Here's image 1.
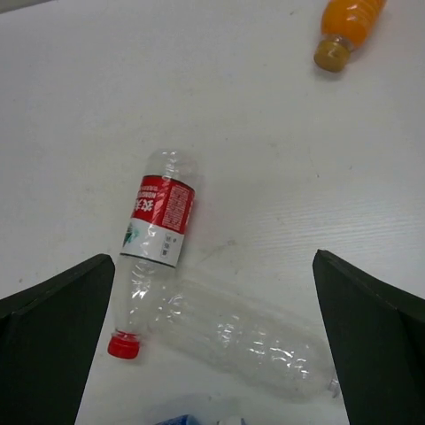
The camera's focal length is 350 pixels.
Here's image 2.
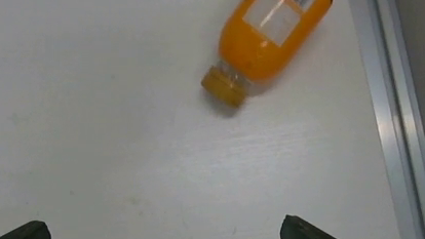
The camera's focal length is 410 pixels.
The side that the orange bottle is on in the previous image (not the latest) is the right.
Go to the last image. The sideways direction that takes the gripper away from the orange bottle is left.
